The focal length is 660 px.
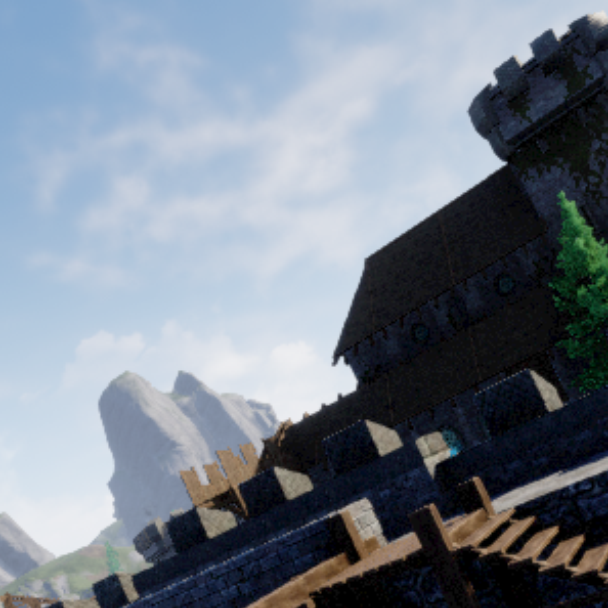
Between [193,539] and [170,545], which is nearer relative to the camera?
[193,539]

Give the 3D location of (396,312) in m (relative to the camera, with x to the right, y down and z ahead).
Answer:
(5.86, 0.66, 40.80)

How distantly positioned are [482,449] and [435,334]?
27.0m

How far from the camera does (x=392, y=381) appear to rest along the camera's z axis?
38.9m

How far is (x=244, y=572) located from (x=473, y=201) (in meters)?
33.6

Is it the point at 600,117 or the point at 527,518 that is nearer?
the point at 527,518

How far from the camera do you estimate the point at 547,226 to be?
3590cm

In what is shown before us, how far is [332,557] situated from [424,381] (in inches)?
1106

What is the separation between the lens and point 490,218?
39.1m

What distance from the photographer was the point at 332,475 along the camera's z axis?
39.9 m

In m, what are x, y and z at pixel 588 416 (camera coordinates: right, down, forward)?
(5.44, 2.12, 11.72)

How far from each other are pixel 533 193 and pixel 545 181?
2.91ft

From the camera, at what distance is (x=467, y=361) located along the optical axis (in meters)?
35.5

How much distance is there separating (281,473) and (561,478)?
8.15 m

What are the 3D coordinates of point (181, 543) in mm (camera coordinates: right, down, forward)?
(-3399, 6752, 18098)

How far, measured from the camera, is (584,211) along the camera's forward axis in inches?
1369

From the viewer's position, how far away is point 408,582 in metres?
9.99

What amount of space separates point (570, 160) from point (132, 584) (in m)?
29.9

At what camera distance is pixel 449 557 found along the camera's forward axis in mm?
7705

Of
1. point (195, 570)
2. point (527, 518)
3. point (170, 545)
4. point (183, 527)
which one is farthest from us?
point (170, 545)

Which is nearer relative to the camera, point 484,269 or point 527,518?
point 527,518

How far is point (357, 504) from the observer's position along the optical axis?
1076 centimetres

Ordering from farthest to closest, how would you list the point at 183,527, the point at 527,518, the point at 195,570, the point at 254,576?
1. the point at 183,527
2. the point at 195,570
3. the point at 254,576
4. the point at 527,518
